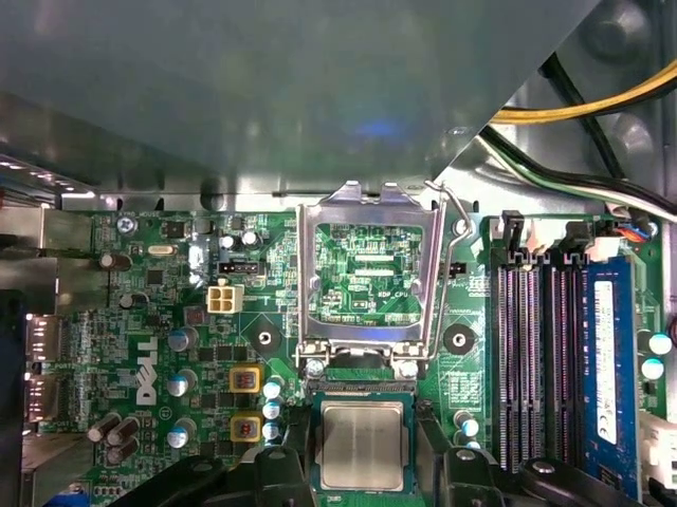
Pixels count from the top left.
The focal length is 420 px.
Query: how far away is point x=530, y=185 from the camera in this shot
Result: 6.8 inches
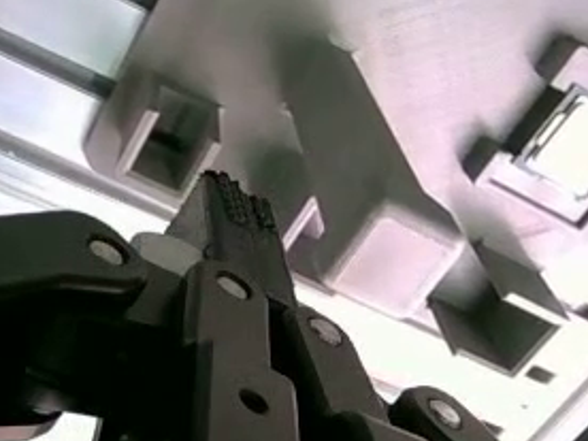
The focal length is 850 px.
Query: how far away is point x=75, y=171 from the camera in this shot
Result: 14.0 inches
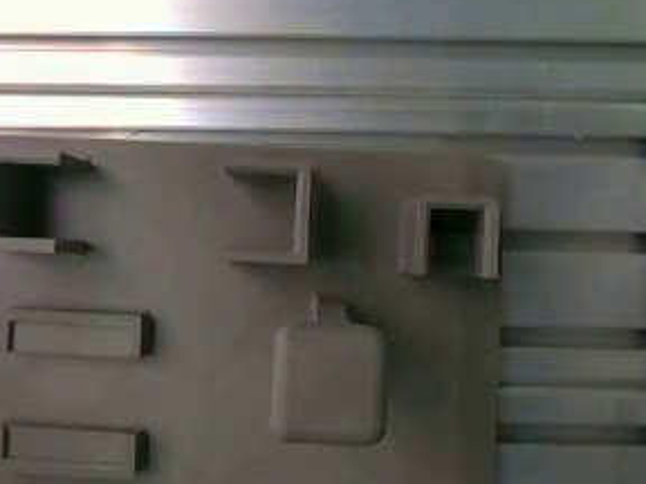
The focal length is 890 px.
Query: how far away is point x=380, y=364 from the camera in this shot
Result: 8.9 inches
